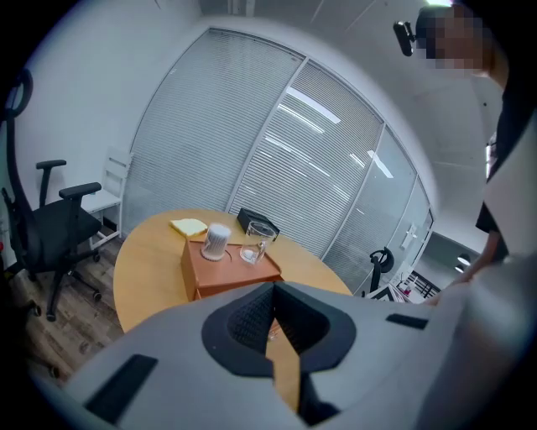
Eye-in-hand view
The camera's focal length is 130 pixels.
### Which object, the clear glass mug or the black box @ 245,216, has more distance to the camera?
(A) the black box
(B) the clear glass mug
A

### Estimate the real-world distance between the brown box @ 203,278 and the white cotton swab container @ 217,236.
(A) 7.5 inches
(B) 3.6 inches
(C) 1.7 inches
B

